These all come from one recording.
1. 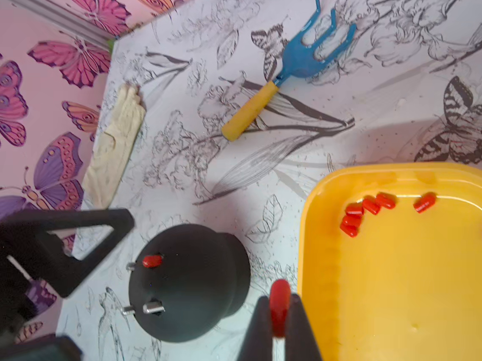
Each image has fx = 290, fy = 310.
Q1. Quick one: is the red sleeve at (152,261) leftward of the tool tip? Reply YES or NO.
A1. YES

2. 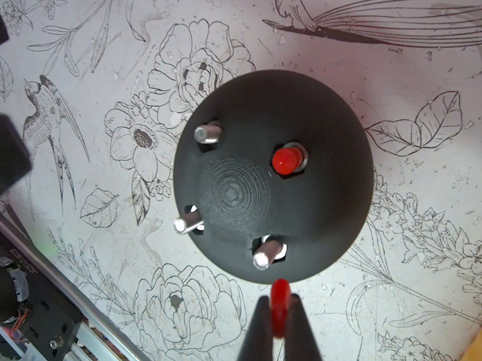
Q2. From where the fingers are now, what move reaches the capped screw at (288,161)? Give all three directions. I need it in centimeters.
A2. right by 0.3 centimetres, then up by 3.5 centimetres, then forward by 3.6 centimetres

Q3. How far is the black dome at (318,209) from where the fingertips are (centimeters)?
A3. about 4.3 centimetres

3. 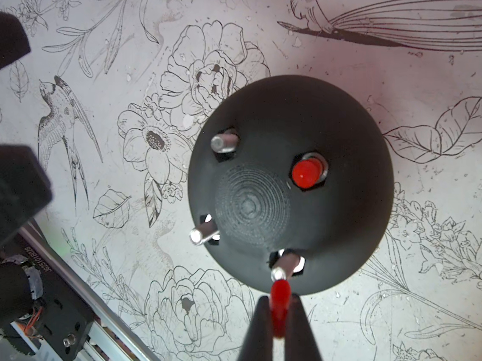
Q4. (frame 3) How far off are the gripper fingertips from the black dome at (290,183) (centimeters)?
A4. about 4.4 centimetres

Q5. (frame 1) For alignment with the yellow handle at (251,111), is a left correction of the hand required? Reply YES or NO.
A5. YES

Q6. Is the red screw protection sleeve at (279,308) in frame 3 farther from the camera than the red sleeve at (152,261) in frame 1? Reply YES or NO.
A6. NO

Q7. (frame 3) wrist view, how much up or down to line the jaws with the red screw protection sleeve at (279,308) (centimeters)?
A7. up by 0.8 centimetres

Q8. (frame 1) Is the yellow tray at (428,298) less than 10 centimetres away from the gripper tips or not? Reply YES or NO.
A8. NO

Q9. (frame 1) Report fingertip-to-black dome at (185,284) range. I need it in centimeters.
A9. about 22.5 centimetres

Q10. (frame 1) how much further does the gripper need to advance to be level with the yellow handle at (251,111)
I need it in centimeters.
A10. about 31.2 centimetres

